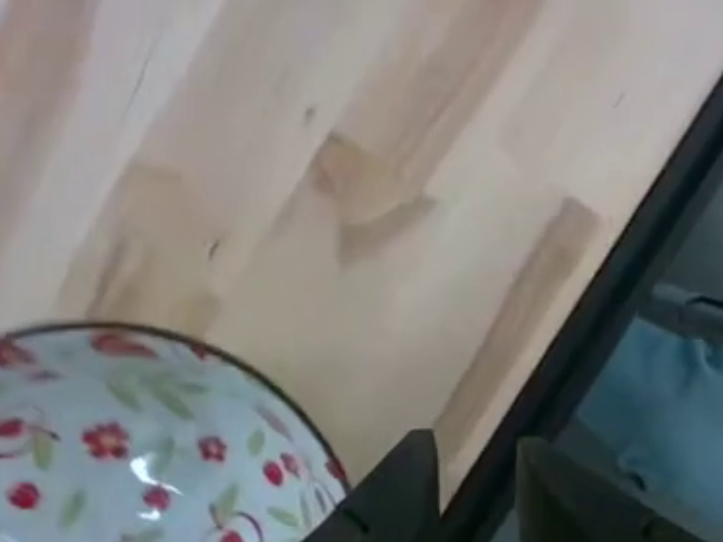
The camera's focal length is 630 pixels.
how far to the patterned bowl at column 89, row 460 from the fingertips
Around 5.5 inches

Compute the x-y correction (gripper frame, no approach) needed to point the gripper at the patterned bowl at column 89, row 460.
4.5 inches left, then 1.6 inches down

